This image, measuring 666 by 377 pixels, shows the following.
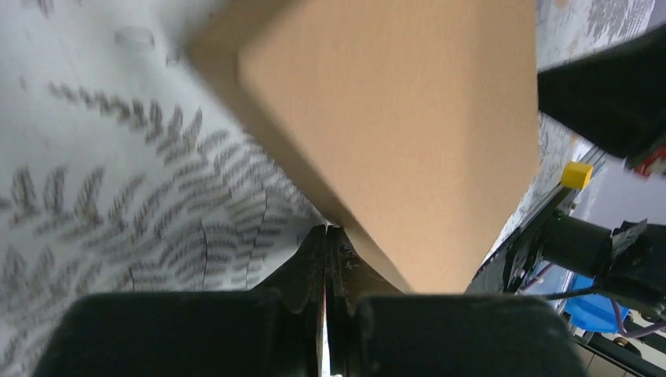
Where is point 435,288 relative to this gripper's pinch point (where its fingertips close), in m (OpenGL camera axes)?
(0.053, -0.030, -0.022)

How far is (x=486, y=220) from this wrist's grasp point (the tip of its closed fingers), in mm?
99

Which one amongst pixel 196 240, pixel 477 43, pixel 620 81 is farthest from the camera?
pixel 620 81

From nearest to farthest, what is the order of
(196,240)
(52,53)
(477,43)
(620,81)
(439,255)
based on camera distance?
(52,53) < (196,240) < (477,43) < (439,255) < (620,81)

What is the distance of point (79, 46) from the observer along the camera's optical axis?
0.08 metres

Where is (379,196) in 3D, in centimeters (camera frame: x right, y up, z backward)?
(1.6, -0.2, -12.4)

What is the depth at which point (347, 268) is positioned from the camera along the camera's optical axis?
0.10 meters

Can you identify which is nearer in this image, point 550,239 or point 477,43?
point 477,43

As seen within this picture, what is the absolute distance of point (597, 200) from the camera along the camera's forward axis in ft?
2.15

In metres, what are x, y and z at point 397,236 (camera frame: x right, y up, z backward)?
(0.025, -0.018, -0.138)

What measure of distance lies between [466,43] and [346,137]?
0.07m

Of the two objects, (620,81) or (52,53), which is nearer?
(52,53)

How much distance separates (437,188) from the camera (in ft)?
0.49

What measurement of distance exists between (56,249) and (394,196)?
105 mm

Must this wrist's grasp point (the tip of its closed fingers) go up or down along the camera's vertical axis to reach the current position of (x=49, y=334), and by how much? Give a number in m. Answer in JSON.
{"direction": "down", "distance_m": 0.020}

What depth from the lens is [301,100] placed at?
9.1cm

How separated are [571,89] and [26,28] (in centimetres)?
25.2

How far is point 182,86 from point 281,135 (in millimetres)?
31

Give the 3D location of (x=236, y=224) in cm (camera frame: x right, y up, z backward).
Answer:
(-3.5, -1.2, -12.1)

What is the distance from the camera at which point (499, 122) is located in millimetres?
171

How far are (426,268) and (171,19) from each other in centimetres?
14.0

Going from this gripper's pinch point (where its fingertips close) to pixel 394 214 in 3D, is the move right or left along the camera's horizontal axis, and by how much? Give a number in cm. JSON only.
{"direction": "right", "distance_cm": 2.6}

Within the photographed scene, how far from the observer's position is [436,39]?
0.396 ft

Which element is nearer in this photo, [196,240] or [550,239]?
[196,240]

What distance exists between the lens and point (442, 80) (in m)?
0.13

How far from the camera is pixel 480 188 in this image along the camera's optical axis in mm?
176
